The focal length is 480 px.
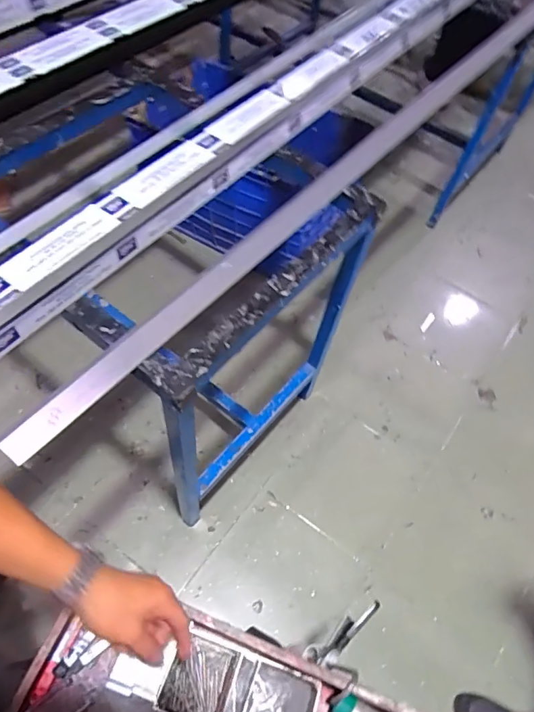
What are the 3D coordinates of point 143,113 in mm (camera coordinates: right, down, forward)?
(-441, -841, 1779)

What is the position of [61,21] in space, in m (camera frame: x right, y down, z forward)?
(-0.493, -0.786, 1.215)

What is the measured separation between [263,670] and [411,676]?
2.588 ft

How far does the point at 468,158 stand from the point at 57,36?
4.617 ft

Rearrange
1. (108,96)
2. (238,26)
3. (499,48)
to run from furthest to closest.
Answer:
(238,26) > (499,48) > (108,96)

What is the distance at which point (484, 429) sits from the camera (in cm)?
163.0

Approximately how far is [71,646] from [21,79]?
1.091 meters

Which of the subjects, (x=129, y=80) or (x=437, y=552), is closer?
(x=129, y=80)

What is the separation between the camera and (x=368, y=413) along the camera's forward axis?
1648 mm

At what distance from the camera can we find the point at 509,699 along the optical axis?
1.148 meters

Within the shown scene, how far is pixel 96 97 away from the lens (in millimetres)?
1085

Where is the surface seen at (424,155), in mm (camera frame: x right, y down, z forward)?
(745, -919, 2368)

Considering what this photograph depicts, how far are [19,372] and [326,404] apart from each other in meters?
1.078

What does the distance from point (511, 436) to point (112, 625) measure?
1.542 m

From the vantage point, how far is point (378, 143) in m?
1.057

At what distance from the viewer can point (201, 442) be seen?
4.965ft

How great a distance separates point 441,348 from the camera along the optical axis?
1770 millimetres

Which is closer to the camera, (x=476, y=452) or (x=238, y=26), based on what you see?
(x=476, y=452)

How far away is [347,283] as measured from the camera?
1149 millimetres

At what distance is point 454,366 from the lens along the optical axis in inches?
68.45

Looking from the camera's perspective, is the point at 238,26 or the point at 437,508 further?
the point at 238,26

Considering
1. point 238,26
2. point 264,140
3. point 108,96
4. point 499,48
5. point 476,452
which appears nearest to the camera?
point 264,140

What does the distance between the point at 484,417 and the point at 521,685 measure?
80.2 centimetres
